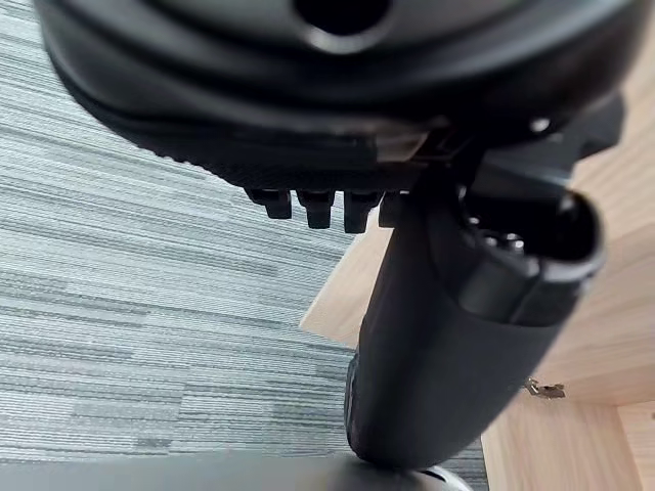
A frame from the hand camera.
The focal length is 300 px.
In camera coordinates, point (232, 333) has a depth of 58.1 cm.
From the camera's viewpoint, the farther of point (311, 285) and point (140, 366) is point (311, 285).
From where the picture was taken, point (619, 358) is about 39.9 cm away.
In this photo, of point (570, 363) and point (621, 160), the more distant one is point (570, 363).
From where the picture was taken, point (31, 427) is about 42.3 cm away.
